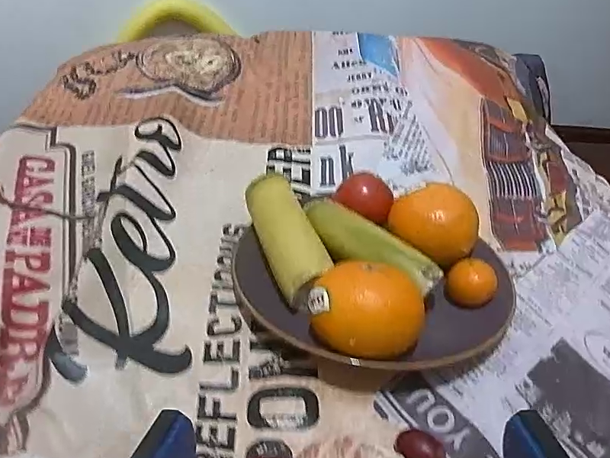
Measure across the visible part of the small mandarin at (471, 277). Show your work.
Physical size ≈ 3.5 cm
Opposite edges: (471, 256), (471, 308)
Apparent size = 308 - 256 = 52 px
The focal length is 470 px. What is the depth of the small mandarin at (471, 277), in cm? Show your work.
Depth = focal length × physical size / apparent size = 470 × 3.5 / 52 = 31.6 cm
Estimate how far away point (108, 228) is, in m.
0.306
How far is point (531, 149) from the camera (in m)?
0.478
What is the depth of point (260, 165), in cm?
42.3
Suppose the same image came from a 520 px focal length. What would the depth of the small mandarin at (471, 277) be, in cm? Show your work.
Depth = focal length × physical size / apparent size = 520 × 3.5 / 52 = 35.0 cm
